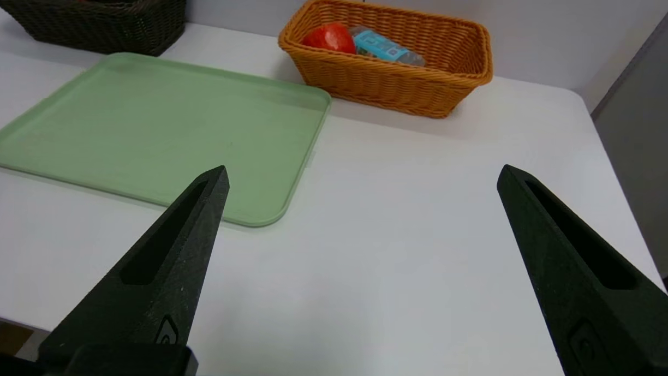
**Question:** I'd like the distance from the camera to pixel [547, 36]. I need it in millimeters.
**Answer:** about 568 millimeters

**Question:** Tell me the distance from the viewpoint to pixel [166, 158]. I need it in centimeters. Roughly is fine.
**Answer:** about 43 centimeters

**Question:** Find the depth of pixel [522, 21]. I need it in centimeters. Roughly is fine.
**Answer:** about 56 centimeters

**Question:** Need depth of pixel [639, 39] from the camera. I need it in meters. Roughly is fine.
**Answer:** about 0.55 meters

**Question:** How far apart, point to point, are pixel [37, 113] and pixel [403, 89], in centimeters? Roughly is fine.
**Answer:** about 50 centimeters

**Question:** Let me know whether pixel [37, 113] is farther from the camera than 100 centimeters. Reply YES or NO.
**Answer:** NO

